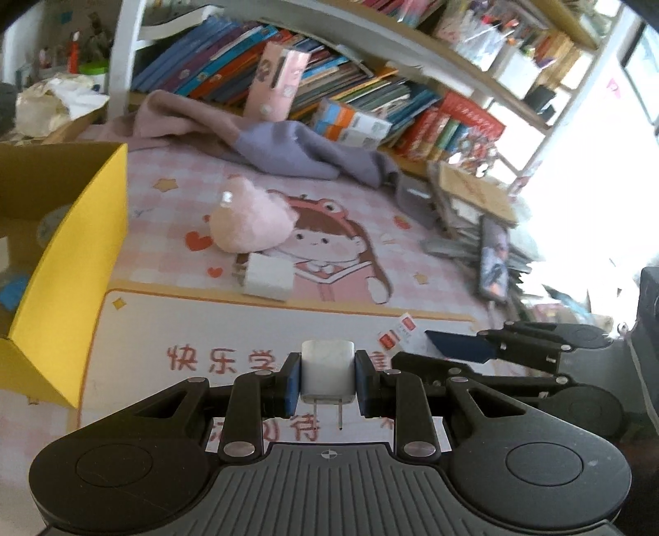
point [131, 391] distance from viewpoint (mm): 206
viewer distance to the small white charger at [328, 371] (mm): 128
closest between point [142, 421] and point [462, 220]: point [142, 421]
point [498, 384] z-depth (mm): 136
